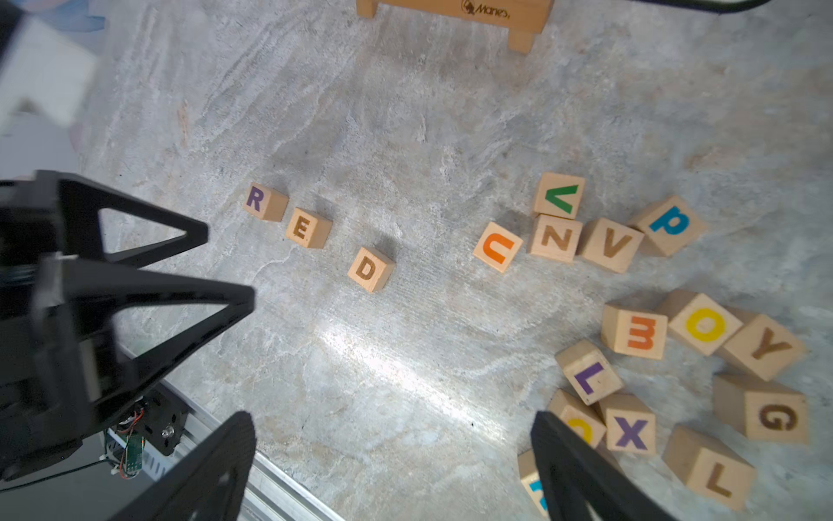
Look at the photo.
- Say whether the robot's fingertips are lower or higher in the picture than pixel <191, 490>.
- Higher.
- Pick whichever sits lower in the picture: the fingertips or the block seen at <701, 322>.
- The fingertips.
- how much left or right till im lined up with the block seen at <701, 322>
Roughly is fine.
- Right 8 inches.
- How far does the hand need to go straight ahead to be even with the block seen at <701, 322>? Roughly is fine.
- 4 inches.
